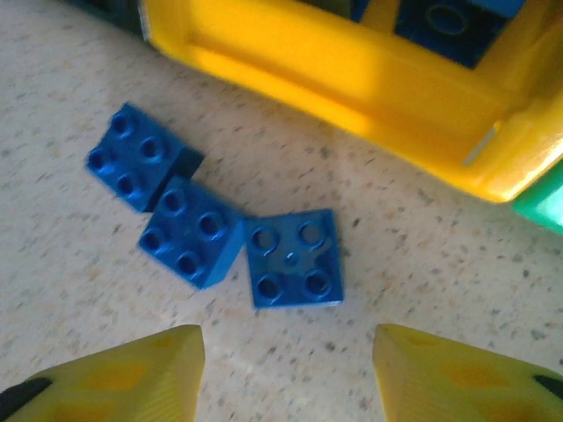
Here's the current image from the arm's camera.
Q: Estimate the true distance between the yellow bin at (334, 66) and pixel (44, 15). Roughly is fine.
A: 6 inches
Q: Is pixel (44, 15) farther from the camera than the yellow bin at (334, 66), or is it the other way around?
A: pixel (44, 15)
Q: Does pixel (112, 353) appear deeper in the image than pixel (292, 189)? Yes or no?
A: no
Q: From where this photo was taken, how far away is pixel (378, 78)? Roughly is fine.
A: 3 inches
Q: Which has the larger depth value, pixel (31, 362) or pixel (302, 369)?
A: pixel (31, 362)
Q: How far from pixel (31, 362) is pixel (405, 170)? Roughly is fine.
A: 7 inches
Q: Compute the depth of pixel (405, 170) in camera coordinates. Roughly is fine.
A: 5 inches
